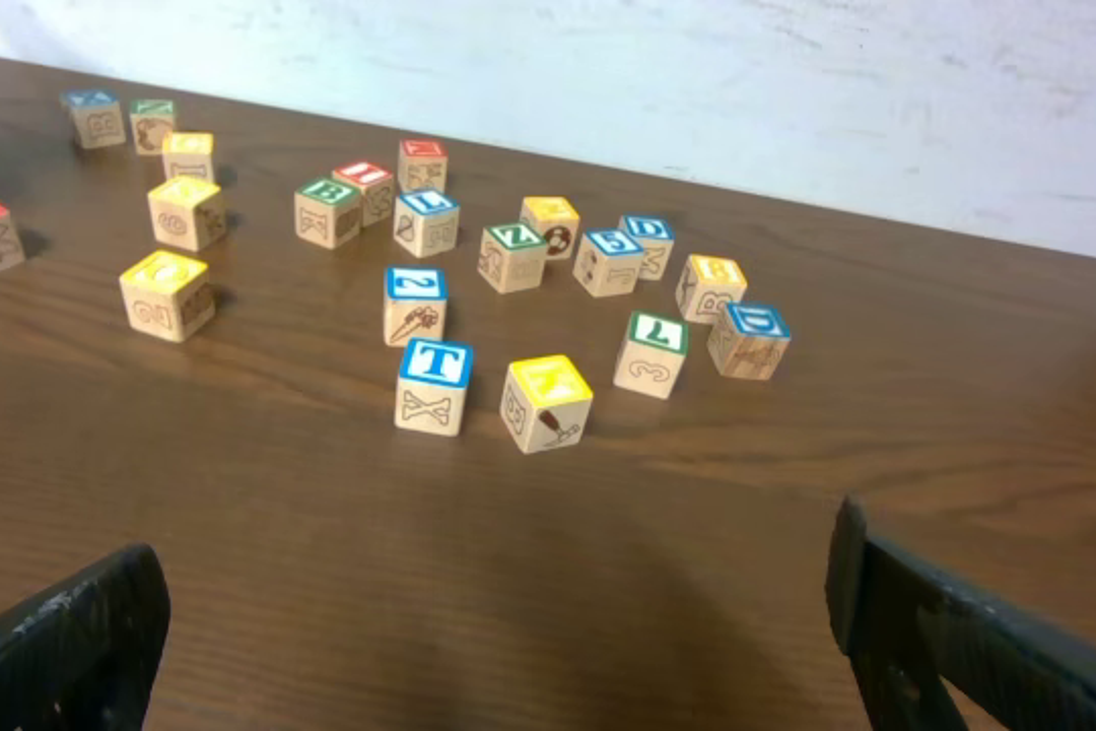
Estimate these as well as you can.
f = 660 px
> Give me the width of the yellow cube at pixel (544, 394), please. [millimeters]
40 millimeters
